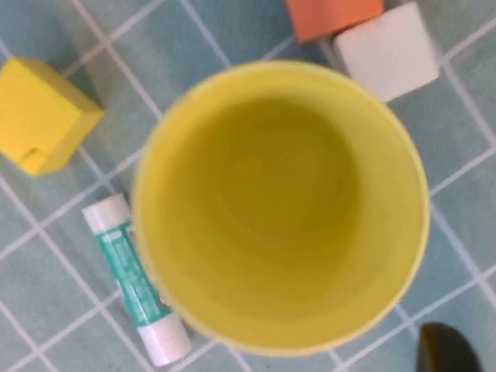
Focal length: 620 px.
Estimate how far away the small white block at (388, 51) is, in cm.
25.3
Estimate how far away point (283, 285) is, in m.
0.228
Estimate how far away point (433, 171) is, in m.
0.296
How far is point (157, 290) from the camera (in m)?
0.297
